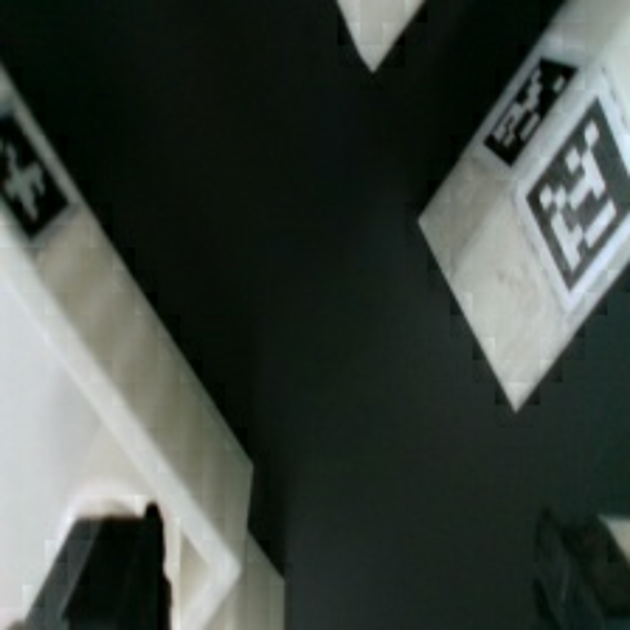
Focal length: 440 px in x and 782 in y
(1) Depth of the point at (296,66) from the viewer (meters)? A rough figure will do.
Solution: Its depth is about 0.13 m.
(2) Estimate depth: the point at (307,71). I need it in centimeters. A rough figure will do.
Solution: It's roughly 13 cm from the lens.
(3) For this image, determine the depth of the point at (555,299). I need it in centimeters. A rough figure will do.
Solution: Close to 11 cm.
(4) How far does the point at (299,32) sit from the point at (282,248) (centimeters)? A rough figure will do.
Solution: About 4 cm.
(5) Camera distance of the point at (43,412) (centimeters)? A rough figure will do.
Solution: It's 15 cm away.
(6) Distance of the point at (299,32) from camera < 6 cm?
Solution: no
